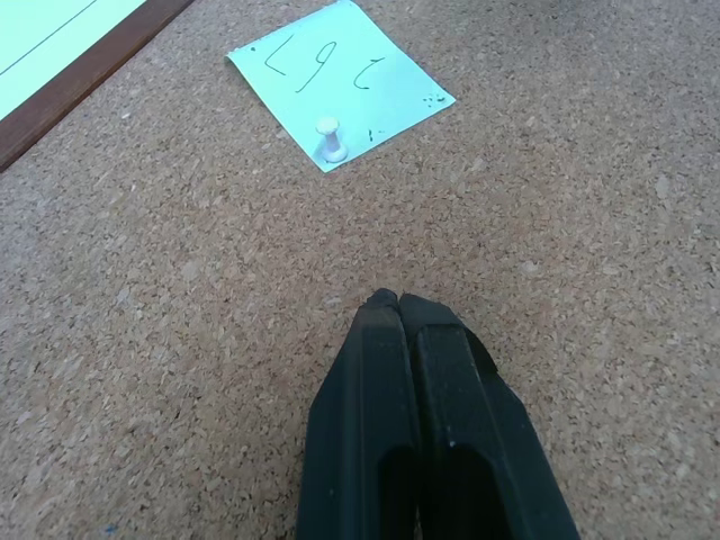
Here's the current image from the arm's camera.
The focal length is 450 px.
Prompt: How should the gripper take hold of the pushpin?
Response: By its head, pulling straight out

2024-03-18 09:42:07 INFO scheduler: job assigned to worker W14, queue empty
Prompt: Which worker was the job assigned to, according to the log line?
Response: W14

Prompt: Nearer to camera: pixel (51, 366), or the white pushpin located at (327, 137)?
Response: Pixel (51, 366)

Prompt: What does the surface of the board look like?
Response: Speckled brown cork

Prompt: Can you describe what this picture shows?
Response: A dark two-fingered gripper is over a cork surface, with a pale blue-green paper note with handwriting and a white pushpin ahead of it.

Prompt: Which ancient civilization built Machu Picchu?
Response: The Inca

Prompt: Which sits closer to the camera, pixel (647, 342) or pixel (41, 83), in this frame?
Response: Pixel (647, 342)

